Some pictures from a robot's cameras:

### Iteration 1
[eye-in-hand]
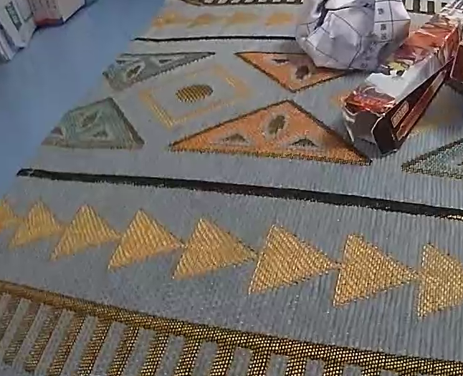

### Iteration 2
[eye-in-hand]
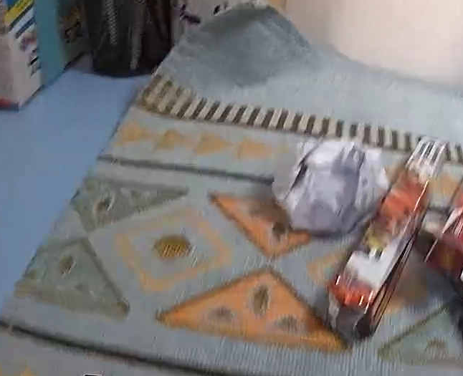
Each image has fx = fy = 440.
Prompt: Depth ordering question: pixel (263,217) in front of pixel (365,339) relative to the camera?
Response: no

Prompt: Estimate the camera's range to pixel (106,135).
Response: approximately 0.304 metres

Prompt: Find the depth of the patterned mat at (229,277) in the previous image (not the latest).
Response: approximately 0.140 metres

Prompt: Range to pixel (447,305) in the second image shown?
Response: approximately 0.193 metres

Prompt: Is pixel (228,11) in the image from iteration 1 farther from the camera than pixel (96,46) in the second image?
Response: no

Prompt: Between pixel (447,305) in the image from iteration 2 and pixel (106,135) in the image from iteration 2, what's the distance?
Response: approximately 0.243 metres

